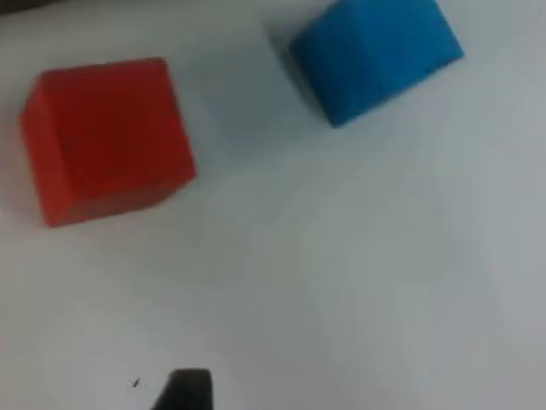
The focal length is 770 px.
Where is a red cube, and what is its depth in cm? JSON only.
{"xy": [102, 126], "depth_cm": 28.0}
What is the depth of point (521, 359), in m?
0.389
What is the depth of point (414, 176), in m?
0.393
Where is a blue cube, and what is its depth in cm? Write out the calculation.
Position in the image: (384, 38)
Edges: (308, 80), (438, 7)
Apparent size = √((438 − 308)² + (80 − 7)²) = 149 px
Real size ≈ 6.8 cm
Distance = focal length × real size ÷ apparent size = 770 × 6.8 ÷ 149 = 35.1 cm
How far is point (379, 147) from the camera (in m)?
0.389
